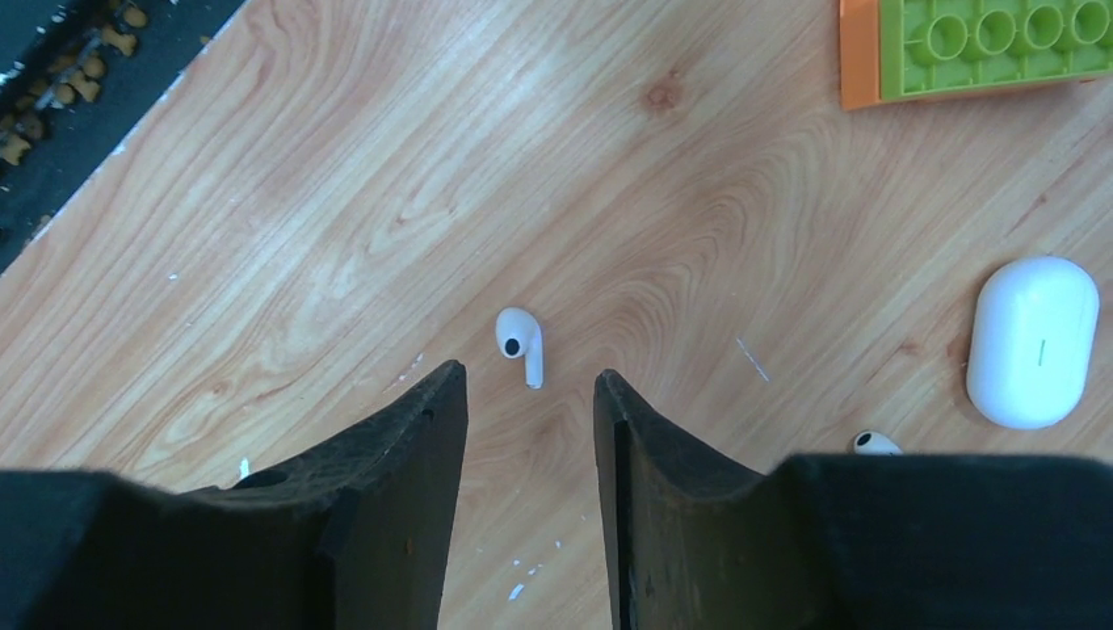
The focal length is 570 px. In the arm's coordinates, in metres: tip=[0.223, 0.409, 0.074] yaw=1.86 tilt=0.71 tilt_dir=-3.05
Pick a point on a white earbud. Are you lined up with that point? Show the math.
White earbud: pixel (516, 324)
Spot straight below the gripper: (513, 341)
Gap right in the image ≈ 0.002 m
Gap up in the image ≈ 0.004 m
Image right, in the arm's axes = (cos(yaw), sin(yaw)) = (cos(1.86), sin(1.86)) = (-0.285, 0.958)
Image up, in the arm's axes = (-sin(yaw), cos(yaw)) = (-0.958, -0.285)
Move = gap right × image right + gap up × image up = 0.002 × (-0.285, 0.958) + 0.004 × (-0.958, -0.285) = (-0.004, 0.001) m
Goal = tip + move = (0.223, 0.409) + (-0.004, 0.001) = (0.219, 0.410) m
Length of the move = √((-0.004)² + 0.001²) = 0.004 m
Lined up (within 0.02 m)? 0.004 < 0.02, so yes
